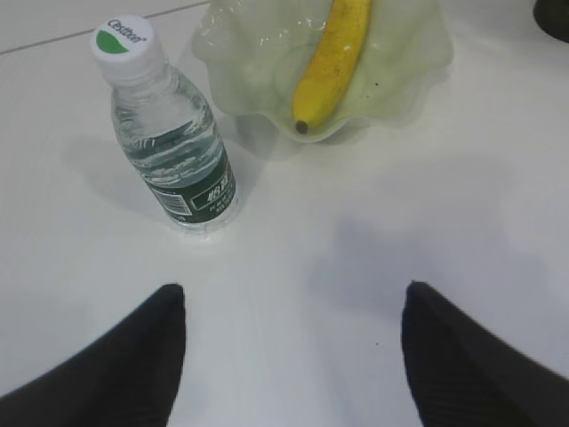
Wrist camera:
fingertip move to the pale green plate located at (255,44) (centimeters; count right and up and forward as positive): (-3.4, +5.9, +35.1)
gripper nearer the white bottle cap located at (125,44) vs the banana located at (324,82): white bottle cap
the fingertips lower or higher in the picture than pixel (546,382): higher
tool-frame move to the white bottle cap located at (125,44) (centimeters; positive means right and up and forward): (-7.7, +6.7, +11.4)
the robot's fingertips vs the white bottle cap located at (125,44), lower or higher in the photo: lower
